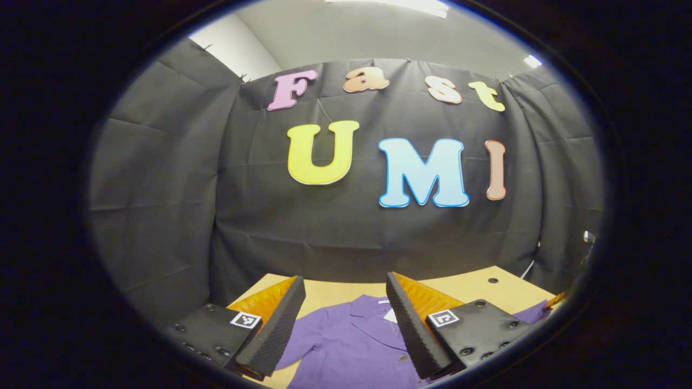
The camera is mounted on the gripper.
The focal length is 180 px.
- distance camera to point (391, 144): 0.600 m
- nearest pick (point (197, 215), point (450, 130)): Point (450, 130)
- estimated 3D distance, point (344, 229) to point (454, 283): 0.545 m
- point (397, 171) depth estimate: 0.609 m
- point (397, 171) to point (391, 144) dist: 0.118 m
